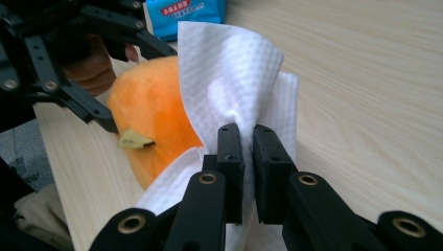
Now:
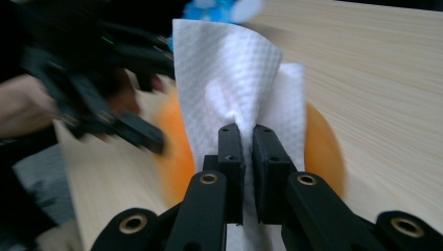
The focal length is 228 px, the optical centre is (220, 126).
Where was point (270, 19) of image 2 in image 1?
out of view
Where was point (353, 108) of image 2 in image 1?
[338, 63]
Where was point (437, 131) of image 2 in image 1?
[417, 82]
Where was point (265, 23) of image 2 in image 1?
out of view
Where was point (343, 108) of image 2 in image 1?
[327, 63]
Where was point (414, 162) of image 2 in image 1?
[393, 111]
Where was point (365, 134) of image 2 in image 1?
[348, 87]
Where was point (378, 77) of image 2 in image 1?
[364, 34]
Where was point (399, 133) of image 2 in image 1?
[381, 85]
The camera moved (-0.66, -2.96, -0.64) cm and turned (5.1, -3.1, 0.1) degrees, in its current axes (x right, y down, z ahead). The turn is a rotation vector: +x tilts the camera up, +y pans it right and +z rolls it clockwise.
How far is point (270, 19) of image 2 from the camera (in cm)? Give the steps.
Same point in image 1: out of view, so can't triangulate
Estimated depth ≈ 49.3 cm
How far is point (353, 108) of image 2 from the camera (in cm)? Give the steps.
Same point in image 1: (338, 63)
Lens distortion: small
Without the rotation = (338, 63) rotated by (-5.1, 3.1, -0.1) degrees = (351, 83)
Shift in y = 83 − 108 = -25 px
Pixels from centre = 83 − 126 = -43 px
Depth = (focal length × move down − pixels from centre × move ahead) / shift = (228 × (-2.96) − (-43) × (-0.64)) / (-25) = (-674.88 − 27.52) / (-25) = -702.4 / (-25) = 28.1 cm
